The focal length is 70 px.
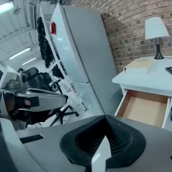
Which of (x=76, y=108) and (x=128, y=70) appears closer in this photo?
(x=128, y=70)

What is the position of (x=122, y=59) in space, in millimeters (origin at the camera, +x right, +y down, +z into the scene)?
(497, -369, 840)

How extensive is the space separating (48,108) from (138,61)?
558 millimetres

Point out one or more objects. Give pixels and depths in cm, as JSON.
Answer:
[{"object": "drawer", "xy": [145, 108], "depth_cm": 35.9}]

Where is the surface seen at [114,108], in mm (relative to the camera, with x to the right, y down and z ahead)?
(456, 372, 1062)

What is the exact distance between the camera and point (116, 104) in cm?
108.3

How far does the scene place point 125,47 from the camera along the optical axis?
71.2 centimetres

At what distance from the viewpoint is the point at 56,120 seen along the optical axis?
1.360m

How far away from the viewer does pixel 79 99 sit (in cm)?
132.1

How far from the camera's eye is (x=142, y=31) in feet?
1.443

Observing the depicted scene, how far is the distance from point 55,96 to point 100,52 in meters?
0.767

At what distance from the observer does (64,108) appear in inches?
60.61

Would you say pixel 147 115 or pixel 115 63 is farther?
pixel 115 63

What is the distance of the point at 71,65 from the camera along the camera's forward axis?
82.1cm

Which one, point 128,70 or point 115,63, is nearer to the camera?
point 128,70

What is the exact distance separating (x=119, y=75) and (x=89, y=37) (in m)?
0.547

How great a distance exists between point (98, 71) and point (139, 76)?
1.713 feet

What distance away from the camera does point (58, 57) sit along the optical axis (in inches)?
40.92
